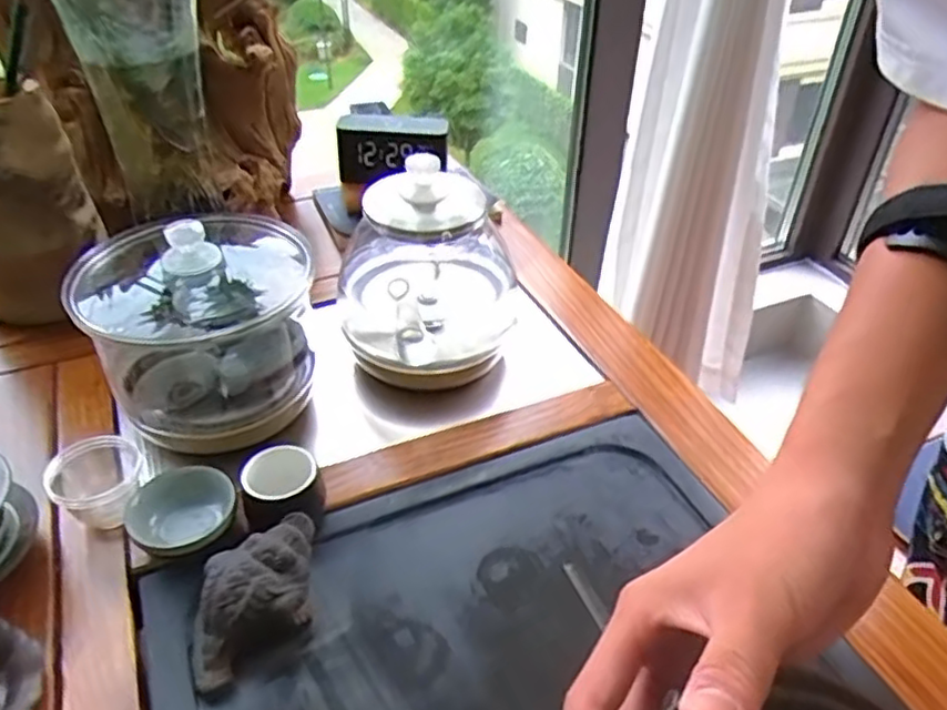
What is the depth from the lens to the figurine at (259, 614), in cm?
41.4
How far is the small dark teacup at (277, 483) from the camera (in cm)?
46.9
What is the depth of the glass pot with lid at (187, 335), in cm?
52.4
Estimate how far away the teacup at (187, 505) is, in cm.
45.5
